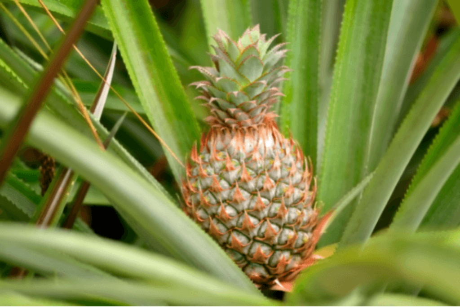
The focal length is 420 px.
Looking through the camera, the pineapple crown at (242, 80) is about 38 cm away.
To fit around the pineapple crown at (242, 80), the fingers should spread 9 cm.
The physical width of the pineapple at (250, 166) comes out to 11 cm.
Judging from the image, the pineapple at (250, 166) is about 23 cm long.
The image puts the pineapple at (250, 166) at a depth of 38 cm.
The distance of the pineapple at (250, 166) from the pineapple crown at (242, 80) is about 8 cm.
